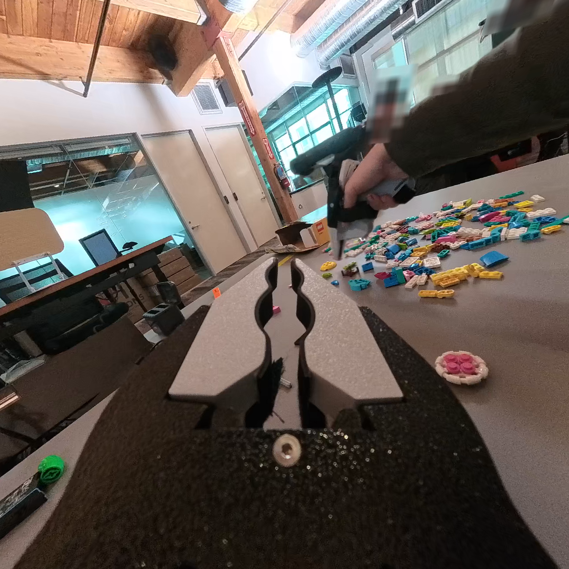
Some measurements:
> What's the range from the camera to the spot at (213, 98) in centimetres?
That's 447.2 centimeters.
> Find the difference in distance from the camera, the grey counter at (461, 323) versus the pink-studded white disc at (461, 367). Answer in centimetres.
I'd say 4.6 centimeters.
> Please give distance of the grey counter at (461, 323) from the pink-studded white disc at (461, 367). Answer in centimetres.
roughly 6.1 centimeters
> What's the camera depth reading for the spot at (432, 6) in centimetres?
Maybe 435.9 centimeters.
